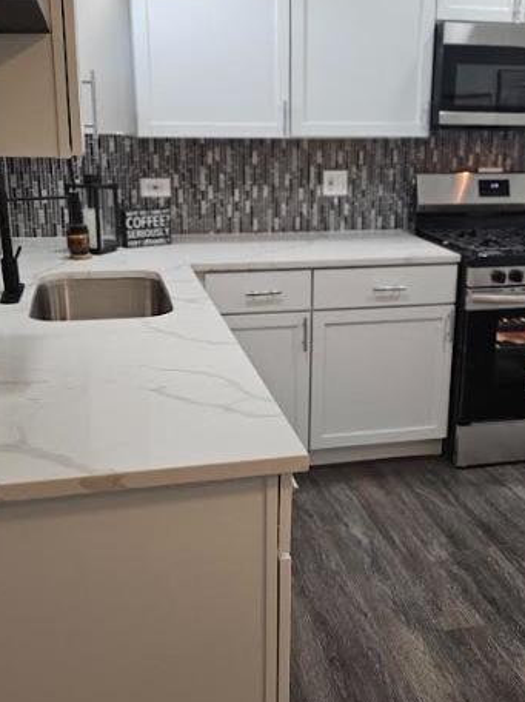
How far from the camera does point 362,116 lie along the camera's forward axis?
3133mm

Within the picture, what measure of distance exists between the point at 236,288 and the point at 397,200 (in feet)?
3.40

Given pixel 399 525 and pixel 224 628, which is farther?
pixel 399 525

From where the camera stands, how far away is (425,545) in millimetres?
2699

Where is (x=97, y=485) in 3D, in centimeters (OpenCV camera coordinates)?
(-25, 20, 122)

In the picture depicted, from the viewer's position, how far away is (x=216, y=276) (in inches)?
116

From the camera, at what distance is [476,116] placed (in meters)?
3.13

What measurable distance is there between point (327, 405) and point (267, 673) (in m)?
1.81

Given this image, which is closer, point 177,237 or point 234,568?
point 234,568

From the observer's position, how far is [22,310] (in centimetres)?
223

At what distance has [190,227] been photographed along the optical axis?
3413 millimetres

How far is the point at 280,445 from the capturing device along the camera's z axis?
1.31 meters

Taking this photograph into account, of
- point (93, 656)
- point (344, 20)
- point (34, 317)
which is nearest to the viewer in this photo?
point (93, 656)

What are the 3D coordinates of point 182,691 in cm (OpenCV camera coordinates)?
(-14, 59, 139)

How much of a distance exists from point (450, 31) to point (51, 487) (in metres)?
2.58

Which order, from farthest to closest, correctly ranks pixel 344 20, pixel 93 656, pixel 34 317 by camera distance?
1. pixel 344 20
2. pixel 34 317
3. pixel 93 656

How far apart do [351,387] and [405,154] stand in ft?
3.71

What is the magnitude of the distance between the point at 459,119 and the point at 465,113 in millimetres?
37

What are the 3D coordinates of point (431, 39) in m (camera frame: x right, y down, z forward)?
(0.69, -1.27, 3.09)

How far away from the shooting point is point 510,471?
3256 mm

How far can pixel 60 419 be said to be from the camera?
1439 mm

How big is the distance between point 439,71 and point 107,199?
1471mm

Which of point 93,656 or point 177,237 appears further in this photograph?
point 177,237
